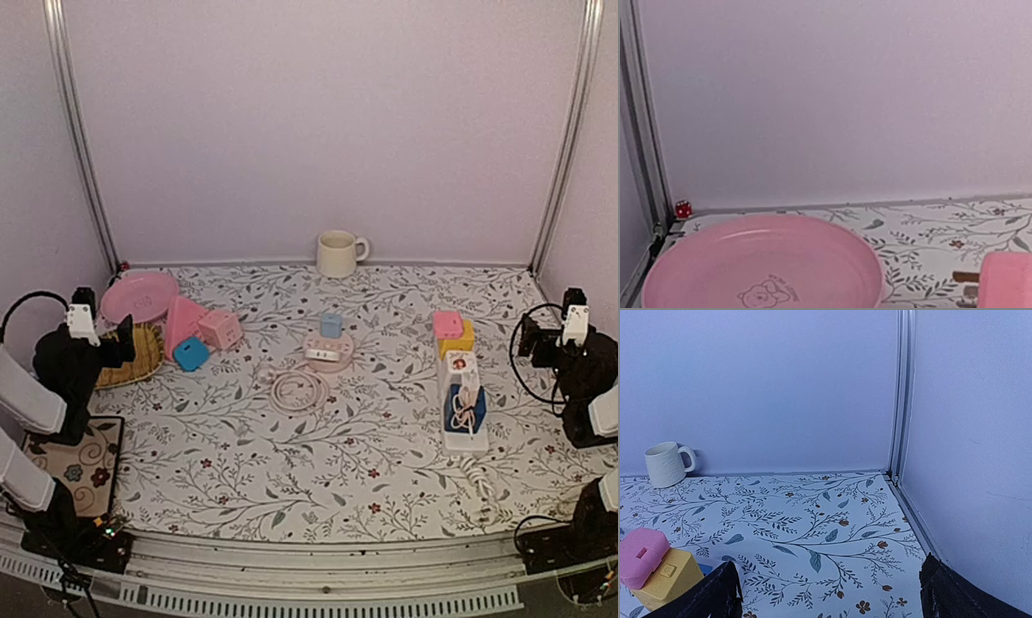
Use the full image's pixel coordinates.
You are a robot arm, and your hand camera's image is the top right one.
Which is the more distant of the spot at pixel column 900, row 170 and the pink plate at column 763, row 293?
the spot at pixel column 900, row 170

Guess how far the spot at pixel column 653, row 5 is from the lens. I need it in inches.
about 17in

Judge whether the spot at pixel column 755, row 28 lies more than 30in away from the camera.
no

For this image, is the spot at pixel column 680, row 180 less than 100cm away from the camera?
yes

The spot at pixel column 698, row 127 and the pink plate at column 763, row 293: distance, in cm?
about 24cm

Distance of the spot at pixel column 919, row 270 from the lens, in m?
about 0.37m

